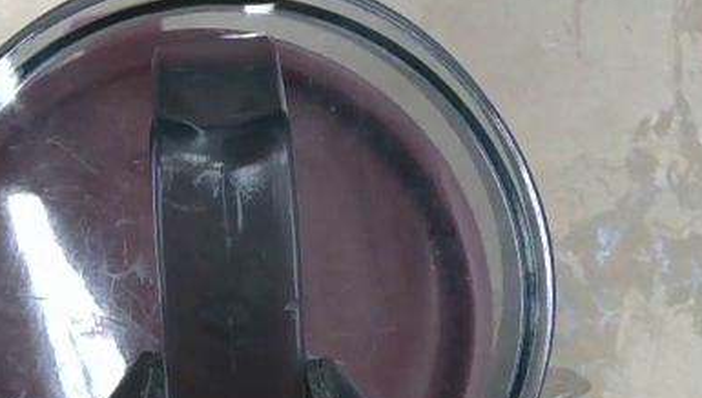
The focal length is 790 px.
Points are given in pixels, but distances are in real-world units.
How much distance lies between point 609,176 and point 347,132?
0.929 feet

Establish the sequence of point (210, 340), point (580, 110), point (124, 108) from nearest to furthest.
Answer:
point (210, 340), point (124, 108), point (580, 110)

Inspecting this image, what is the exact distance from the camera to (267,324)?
0.131 metres

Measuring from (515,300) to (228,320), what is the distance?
7.3cm

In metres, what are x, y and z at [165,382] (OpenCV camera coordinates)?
(-0.030, 0.029, 0.123)

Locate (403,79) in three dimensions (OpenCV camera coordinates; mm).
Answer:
(11, -25, 171)

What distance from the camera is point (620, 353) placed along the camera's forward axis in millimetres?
428

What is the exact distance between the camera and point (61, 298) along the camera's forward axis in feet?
0.526

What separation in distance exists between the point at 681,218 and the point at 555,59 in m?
0.110

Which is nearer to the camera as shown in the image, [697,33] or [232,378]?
[232,378]

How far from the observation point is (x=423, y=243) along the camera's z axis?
0.177m

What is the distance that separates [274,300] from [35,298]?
0.060 meters

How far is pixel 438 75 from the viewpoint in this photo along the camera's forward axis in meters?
0.170

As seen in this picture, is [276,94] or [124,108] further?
[124,108]

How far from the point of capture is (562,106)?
0.413 meters

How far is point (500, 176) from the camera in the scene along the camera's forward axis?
17.5 centimetres

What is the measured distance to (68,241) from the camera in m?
0.160

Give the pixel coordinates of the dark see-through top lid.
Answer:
[33, 276]
